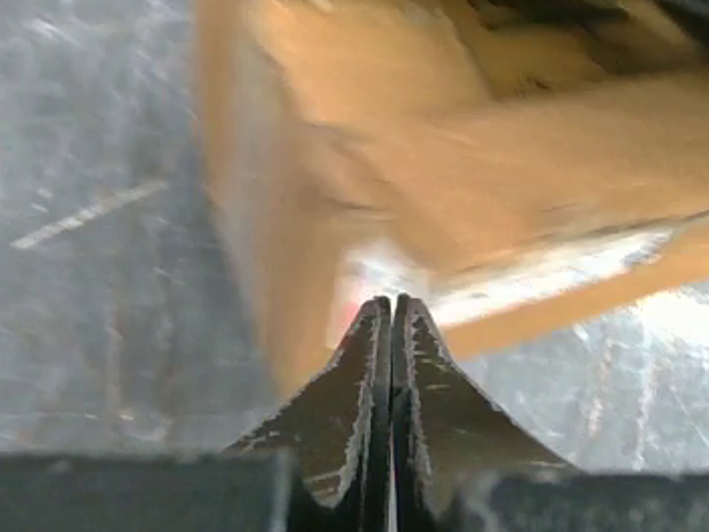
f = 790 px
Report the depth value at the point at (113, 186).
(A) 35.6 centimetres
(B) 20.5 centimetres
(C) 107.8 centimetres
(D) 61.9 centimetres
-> (A) 35.6 centimetres
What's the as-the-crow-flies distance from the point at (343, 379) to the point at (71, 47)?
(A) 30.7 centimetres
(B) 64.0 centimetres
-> (A) 30.7 centimetres
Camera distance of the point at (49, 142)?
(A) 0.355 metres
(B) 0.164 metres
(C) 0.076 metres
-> (A) 0.355 metres
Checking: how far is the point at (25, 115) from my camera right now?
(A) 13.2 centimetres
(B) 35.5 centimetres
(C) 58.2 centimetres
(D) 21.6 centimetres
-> (B) 35.5 centimetres
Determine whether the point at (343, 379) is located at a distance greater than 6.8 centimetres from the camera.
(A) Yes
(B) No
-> (A) Yes
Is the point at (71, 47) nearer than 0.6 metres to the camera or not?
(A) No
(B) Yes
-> (B) Yes
